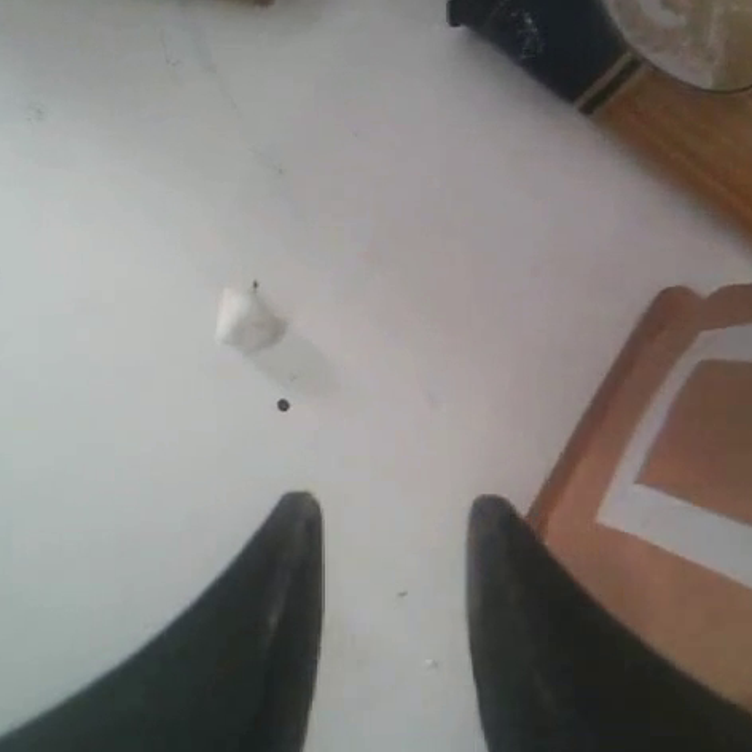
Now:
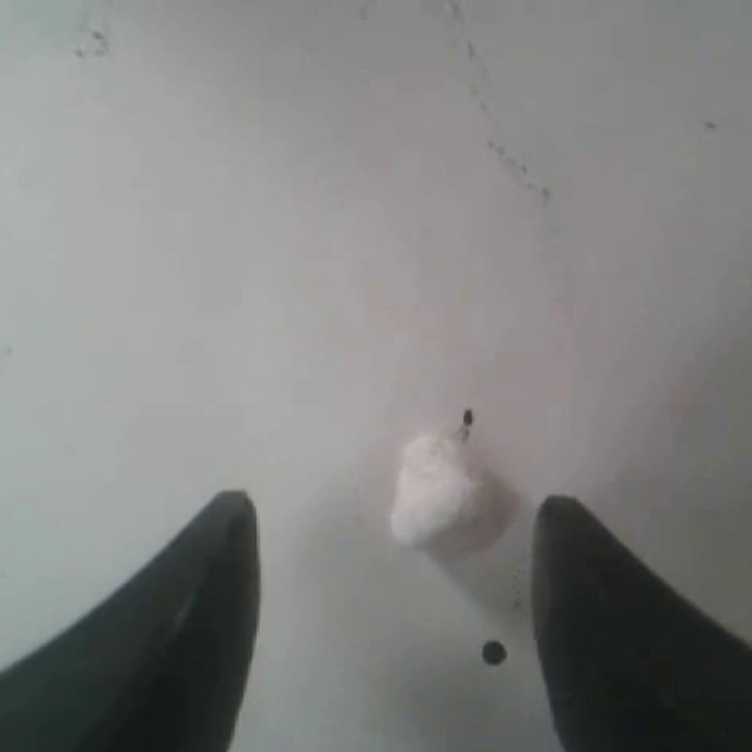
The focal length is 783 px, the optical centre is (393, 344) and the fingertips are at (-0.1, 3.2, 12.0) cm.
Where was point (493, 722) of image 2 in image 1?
[286, 442]
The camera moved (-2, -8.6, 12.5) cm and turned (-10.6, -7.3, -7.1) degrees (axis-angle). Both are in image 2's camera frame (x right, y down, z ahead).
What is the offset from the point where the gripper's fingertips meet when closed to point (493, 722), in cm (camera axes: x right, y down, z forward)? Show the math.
Match in image 1: (286, 442)
Lens distortion: small
Corrected for the turn = (286, 442) rotated by (10.6, 7.3, 7.1) degrees = (385, 289)
Shift in y = 289 - 722 = -433 px
Pixels from centre = 289 - 344 = -55 px
Depth = (focal length * move down - pixels from centre * move ahead) / shift = (783 * (-8.6) - (-55) * 12.5) / (-433) = (-6733.8 - (-687.5)) / (-433) = -6046.3 / (-433) = 14.0 cm
Right of the camera = (x - centre x) * depth / focal length = (493 - 393) * 14.0 / 783 = 1.8 cm
Down from the camera = (y - centre y) * depth / focal length = (722 - 344) * 14.0 / 783 = 6.8 cm
From the fingertips = (right, down, depth) - fingertips = (1.8, 6.8, 14.0) - (-0.1, 3.2, 12.0) = (1.9, 3.6, 2.0) cm
If I closed now, would that point be between the fingertips? no
